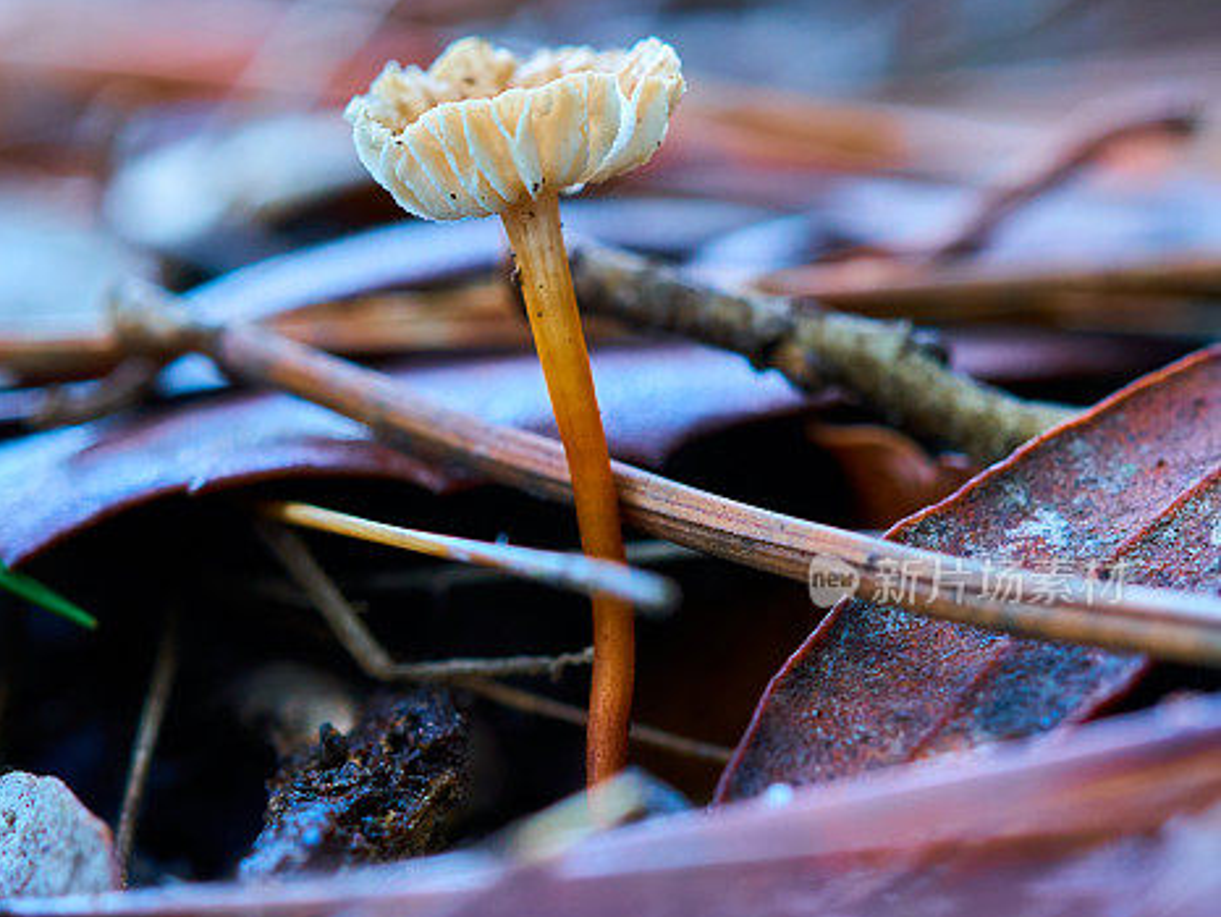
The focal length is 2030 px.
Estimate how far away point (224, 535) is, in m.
0.09
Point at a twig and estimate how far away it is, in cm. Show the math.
Pixel: (818, 349)
Opposite edges: (572, 260), (1044, 428)
Size in the image = √((1044 − 572)² + (428 − 260)²) = 501 px
Real size ≈ 2.1 cm
Depth = focal length × real size ÷ size in the image = 2030 × 2.1 ÷ 501 = 8.5 cm
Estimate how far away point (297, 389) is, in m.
0.09
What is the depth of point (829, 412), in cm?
8.9
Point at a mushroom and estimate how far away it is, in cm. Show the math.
Pixel: (520, 182)
Opposite edges: (499, 51), (619, 768)
Size in the image = √((619 − 499)² + (768 − 51)²) = 727 px
Real size ≈ 2.7 cm
Depth = focal length × real size ÷ size in the image = 2030 × 2.7 ÷ 727 = 7.5 cm
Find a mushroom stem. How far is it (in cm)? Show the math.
Pixel: (580, 459)
Opposite edges: (538, 197), (617, 774)
Size in the image = √((617 − 538)² + (774 − 197)²) = 582 px
Real size ≈ 2.2 cm
Depth = focal length × real size ÷ size in the image = 2030 × 2.2 ÷ 582 = 7.7 cm
